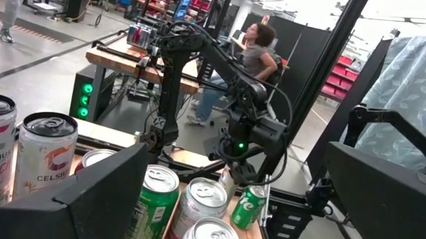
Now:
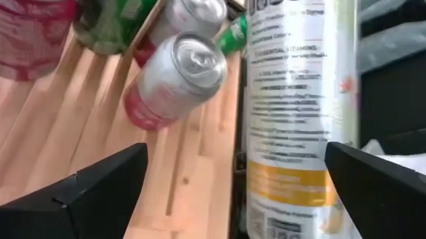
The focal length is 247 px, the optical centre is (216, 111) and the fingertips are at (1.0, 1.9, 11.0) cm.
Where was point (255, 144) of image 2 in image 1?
out of view
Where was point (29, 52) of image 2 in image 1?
out of view
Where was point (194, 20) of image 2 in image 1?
[205, 208]
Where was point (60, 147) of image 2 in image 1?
out of view
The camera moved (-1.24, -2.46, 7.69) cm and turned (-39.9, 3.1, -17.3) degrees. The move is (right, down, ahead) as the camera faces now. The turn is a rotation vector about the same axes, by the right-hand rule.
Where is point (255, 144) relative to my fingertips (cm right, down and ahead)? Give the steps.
In image 1: out of view, so can't triangulate
Depth by eye ~ 12.7 cm
Right of the camera = (x - centre x) * depth / focal length = (255 - 216) * 12.7 / 247 = 2.0 cm
Down from the camera = (y - centre y) * depth / focal length = (144 - 111) * 12.7 / 247 = 1.7 cm
From the fingertips = (right, down, depth) - fingertips = (2.0, 1.7, 12.7) - (1.0, 1.9, 11.0) = (1.0, -0.2, 1.7) cm
Between the fingers? no
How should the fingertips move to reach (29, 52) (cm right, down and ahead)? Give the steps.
In image 1: out of view, so can't triangulate
Depth by eye ~ 18.6 cm
Right of the camera ~ -14.4 cm
Down from the camera ~ -4.5 cm
From the fingertips = (right, down, depth) - fingertips = (-14.4, -4.5, 18.6) - (1.0, 1.9, 11.0) = (-15.4, -6.4, 7.6) cm
Between the fingers? no
